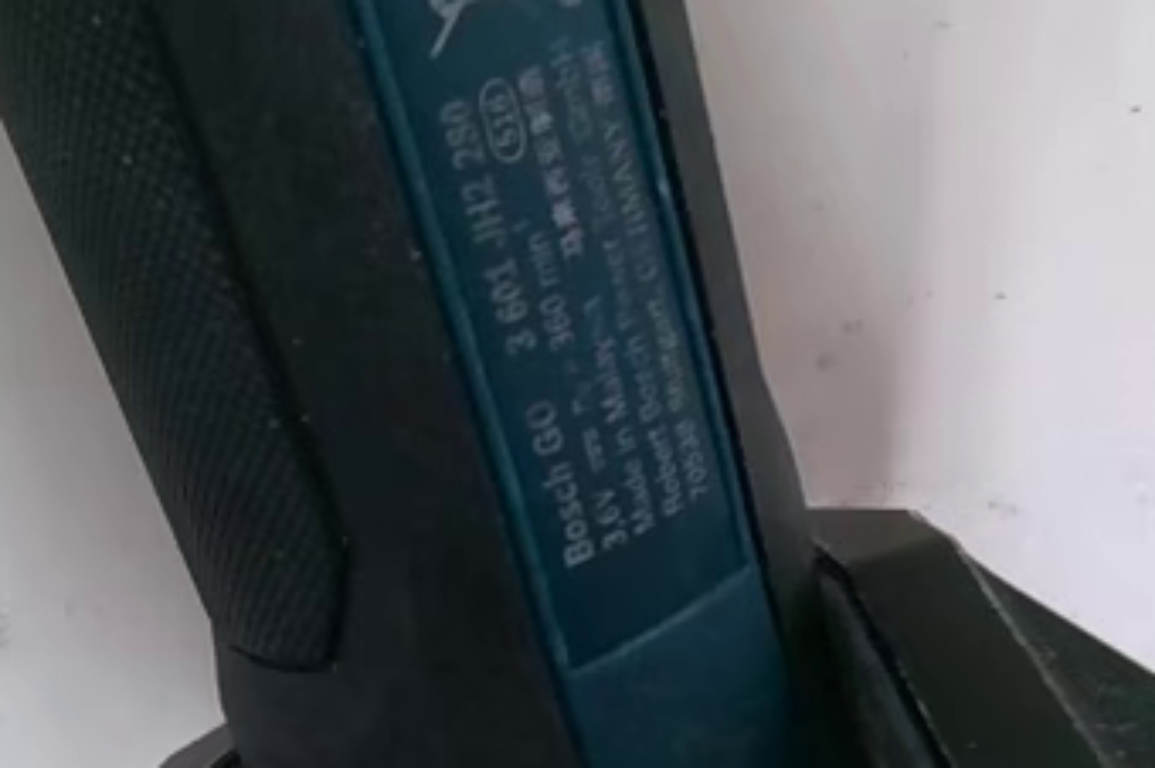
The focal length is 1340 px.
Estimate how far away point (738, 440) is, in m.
0.07
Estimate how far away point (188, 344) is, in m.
0.07
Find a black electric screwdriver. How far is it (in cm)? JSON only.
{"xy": [334, 56], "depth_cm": 5.8}
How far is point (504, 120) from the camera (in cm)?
6.0
